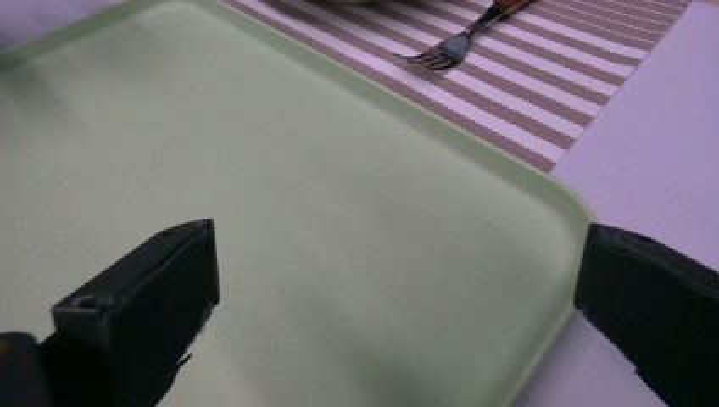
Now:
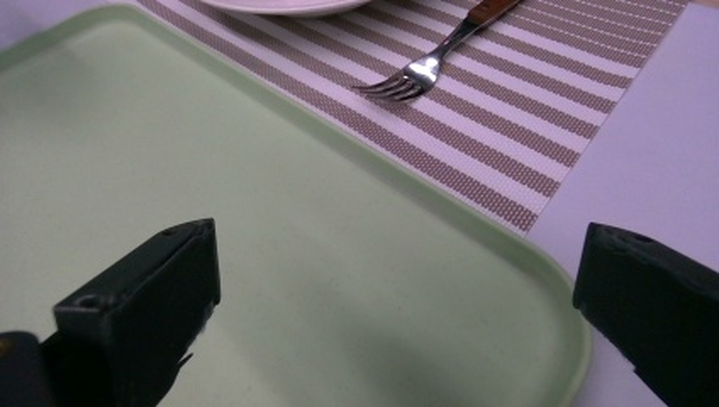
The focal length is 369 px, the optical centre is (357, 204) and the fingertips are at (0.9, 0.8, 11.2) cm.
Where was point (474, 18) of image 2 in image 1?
[499, 6]
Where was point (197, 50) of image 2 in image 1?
[253, 23]
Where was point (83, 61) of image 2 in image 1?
[149, 32]
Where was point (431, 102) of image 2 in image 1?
[461, 73]
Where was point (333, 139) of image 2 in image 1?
[375, 97]
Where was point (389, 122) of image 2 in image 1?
[423, 88]
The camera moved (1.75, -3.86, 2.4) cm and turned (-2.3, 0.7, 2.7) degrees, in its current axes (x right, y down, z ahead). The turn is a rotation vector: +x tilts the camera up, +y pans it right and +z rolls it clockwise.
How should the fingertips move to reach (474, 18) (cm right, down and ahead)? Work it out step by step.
In image 1: (499, 6)
Lens distortion: small
Corrected for the turn = (499, 6) rotated by (2.3, -0.7, -2.7) degrees = (487, -19)
Parallax in y = -19 − 18 = -37 px
Pixels from centre = -19 − 204 = -223 px
Depth = (focal length × move down − pixels from centre × move ahead) / parallax = (369 × (-3.86) − (-223) × 2.4) / (-37) = (-1424.34 − (-535.2)) / (-37) = -889.14 / (-37) = 24.0 cm
Right of the camera ≈ 7.6 cm
Down from the camera ≈ -12.3 cm
From the fingertips = (right, down, depth) − fingertips = (7.6, -12.3, 24.0) − (0.9, 0.8, 11.2) = (6.7, -13.1, 12.8) cm
Between the fingers? no
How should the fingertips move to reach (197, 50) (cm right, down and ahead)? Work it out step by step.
In image 1: (253, 23)
Lens distortion: small
Corrected for the turn = (253, 23) rotated by (2.3, -0.7, -2.7) degrees = (237, 9)
Parallax in y = 9 − 50 = -41 px
Pixels from centre = 9 − 204 = -195 px
Depth = (focal length × move down − pixels from centre × move ahead) / parallax = (369 × (-3.86) − (-195) × 2.4) / (-41) = (-1424.34 − (-468)) / (-41) = -956.34 / (-41) = 23.3 cm
Right of the camera ≈ -10.2 cm
Down from the camera ≈ -9.8 cm
From the fingertips = (right, down, depth) − fingertips = (-10.2, -9.8, 23.3) − (0.9, 0.8, 11.2) = (-11.1, -10.6, 12.1) cm
Between the fingers? no
